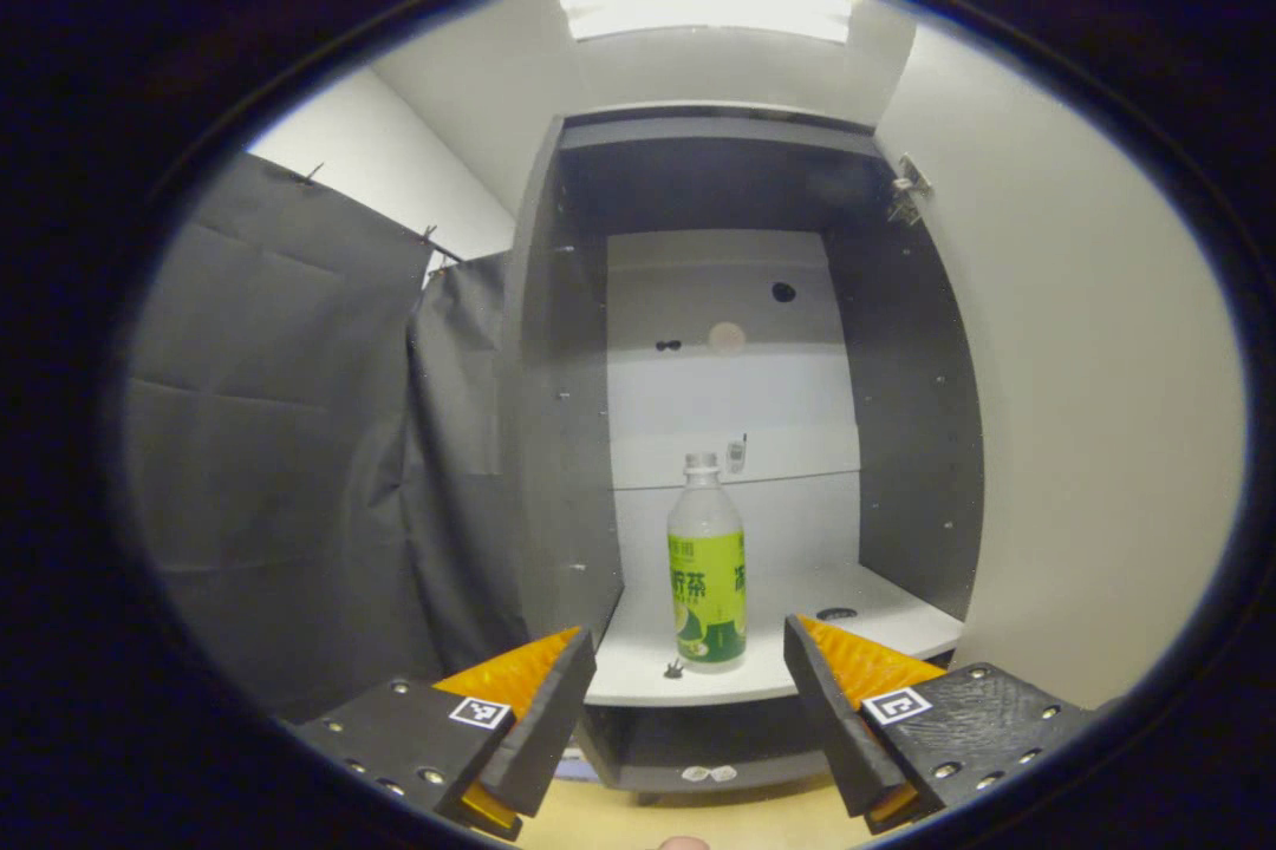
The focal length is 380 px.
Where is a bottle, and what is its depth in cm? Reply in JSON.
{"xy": [705, 564], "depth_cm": 26.9}
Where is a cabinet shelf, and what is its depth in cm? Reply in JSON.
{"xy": [863, 602], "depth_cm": 35.8}
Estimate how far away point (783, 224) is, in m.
0.520
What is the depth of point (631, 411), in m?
0.519
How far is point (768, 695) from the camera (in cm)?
23.2
